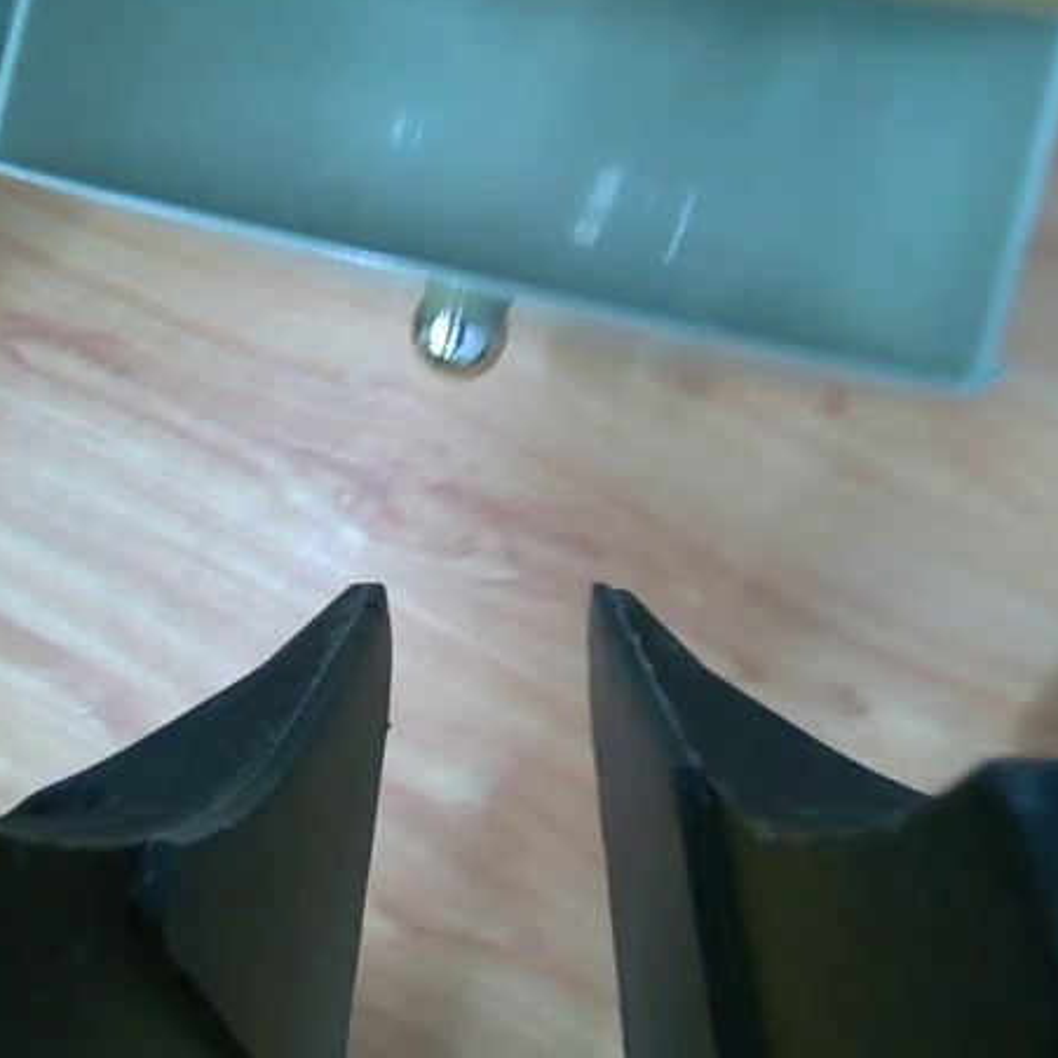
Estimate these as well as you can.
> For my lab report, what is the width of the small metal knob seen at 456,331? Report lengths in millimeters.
21mm
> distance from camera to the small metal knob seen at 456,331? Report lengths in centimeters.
23.2cm
